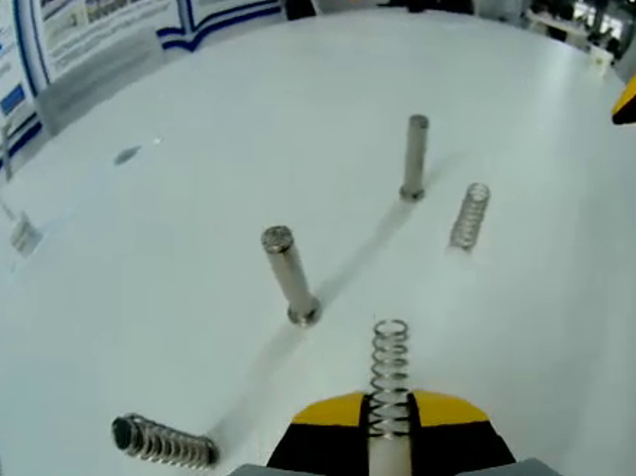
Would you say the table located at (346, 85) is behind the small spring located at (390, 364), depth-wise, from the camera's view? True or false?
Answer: true
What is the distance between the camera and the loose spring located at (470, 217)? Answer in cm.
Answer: 17.1
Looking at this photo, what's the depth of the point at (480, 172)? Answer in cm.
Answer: 21.1
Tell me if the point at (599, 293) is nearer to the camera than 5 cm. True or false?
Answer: false
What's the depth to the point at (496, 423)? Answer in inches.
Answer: 3.9
